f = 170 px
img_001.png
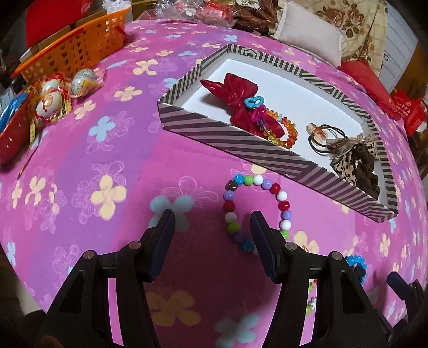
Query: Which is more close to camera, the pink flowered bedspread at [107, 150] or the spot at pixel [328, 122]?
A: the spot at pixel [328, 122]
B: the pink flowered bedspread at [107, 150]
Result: B
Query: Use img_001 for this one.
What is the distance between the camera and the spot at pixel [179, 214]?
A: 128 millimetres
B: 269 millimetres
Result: A
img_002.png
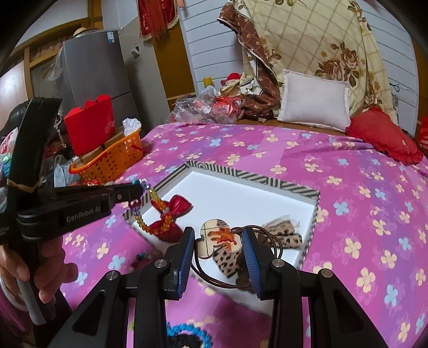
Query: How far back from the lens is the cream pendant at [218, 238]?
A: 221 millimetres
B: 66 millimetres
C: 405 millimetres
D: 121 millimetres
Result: D
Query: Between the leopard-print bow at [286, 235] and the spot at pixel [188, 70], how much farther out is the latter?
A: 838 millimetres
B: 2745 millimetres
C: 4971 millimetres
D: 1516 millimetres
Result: A
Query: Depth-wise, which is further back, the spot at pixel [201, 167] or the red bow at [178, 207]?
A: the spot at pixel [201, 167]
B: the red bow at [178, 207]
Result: A
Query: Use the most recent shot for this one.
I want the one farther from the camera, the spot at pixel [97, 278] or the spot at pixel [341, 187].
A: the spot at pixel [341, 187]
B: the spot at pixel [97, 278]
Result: A
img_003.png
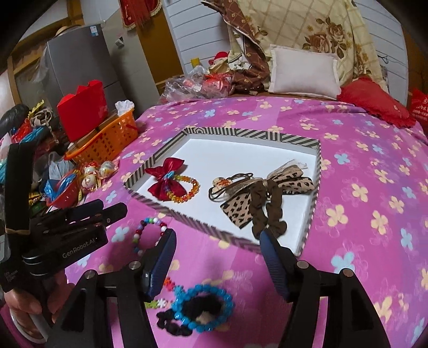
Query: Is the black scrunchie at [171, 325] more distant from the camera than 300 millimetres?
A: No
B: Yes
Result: A
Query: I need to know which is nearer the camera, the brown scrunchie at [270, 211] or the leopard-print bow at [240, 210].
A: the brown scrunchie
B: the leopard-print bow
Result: A
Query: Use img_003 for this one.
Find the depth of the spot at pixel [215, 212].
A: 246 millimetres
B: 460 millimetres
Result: A
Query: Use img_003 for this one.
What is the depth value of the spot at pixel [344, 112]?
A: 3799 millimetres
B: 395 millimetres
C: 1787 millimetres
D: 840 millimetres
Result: B
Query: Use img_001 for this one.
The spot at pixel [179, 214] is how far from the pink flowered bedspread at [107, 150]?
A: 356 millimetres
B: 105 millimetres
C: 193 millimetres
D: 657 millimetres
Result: B
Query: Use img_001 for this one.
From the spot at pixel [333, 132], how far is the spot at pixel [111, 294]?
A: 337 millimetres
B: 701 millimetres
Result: A
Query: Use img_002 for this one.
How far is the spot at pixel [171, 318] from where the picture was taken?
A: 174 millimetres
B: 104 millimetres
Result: A
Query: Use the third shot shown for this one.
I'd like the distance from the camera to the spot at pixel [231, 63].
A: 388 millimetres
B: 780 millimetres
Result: B
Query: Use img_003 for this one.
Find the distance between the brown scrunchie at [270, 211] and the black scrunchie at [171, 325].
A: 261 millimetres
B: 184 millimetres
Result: B
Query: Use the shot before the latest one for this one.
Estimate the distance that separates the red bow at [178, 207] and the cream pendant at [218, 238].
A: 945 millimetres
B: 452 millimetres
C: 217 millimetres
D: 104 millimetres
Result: C
